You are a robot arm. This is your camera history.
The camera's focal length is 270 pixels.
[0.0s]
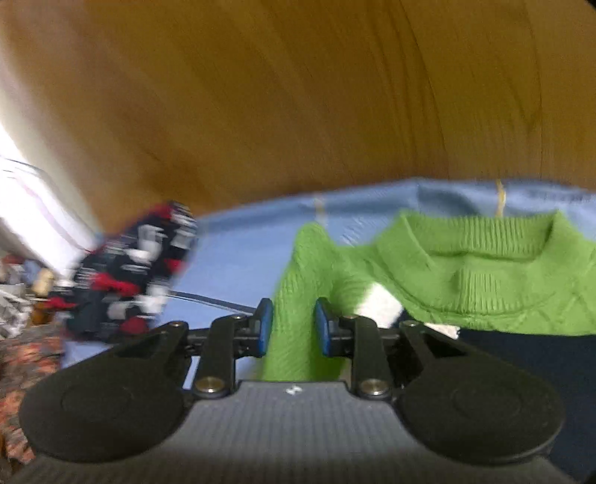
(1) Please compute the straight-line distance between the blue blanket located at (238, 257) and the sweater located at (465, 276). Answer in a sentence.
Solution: The direct distance between the blue blanket located at (238, 257) and the sweater located at (465, 276) works out to 208 mm.
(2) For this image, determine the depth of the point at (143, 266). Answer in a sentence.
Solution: The point at (143, 266) appears at a camera distance of 269 mm.
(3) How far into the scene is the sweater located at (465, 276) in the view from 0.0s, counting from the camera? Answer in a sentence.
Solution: Relative to the camera, the sweater located at (465, 276) in the view from 0.0s sits at a depth of 149 mm.
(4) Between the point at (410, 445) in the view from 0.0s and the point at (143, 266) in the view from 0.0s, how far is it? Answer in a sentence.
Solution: The point at (410, 445) in the view from 0.0s lies at a distance from the point at (143, 266) in the view from 0.0s of about 296 mm.
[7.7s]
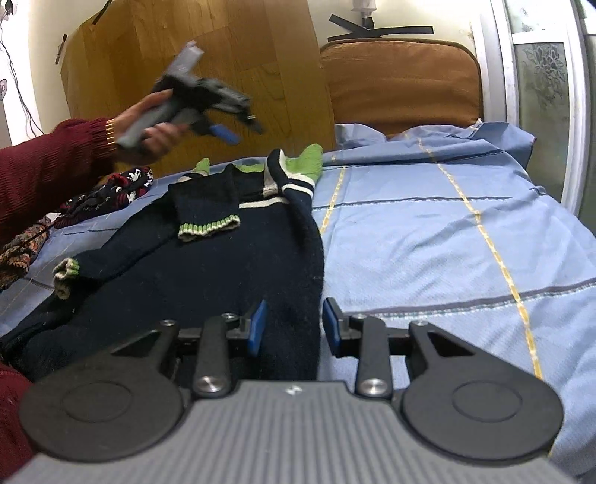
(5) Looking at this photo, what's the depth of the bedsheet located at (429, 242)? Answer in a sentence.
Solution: The distance from the camera to the bedsheet located at (429, 242) is 250 mm.
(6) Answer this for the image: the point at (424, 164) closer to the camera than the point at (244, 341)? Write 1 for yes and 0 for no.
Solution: 0
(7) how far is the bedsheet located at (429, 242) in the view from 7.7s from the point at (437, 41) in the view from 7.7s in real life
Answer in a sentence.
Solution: The actual distance between the point at (437, 41) in the view from 7.7s and the bedsheet located at (429, 242) in the view from 7.7s is close to 541 mm.
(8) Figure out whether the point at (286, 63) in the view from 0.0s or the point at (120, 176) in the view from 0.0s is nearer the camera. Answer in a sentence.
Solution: Of the point at (120, 176) in the view from 0.0s and the point at (286, 63) in the view from 0.0s, the lower depth value goes to the point at (286, 63) in the view from 0.0s.
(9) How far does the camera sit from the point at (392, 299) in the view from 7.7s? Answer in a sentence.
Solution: The point at (392, 299) in the view from 7.7s sits 198 mm from the camera.
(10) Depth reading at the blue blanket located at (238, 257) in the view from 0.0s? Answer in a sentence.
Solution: The blue blanket located at (238, 257) in the view from 0.0s appears at a camera distance of 278 mm.
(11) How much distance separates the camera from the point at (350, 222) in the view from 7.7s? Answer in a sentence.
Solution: The depth at the point at (350, 222) in the view from 7.7s is 312 mm.
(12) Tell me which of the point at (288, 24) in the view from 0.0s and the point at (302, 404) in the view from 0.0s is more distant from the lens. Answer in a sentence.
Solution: Of the two, the point at (288, 24) in the view from 0.0s and the point at (302, 404) in the view from 0.0s, the farther is the point at (288, 24) in the view from 0.0s.
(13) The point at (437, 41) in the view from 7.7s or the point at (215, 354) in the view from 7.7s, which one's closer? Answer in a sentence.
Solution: Looking at the point at (215, 354) in the view from 7.7s and the point at (437, 41) in the view from 7.7s, the camera sits closer to the point at (215, 354) in the view from 7.7s.
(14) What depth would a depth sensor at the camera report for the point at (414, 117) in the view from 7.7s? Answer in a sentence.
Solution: Looking through the camera, the point at (414, 117) in the view from 7.7s is about 548 mm away.
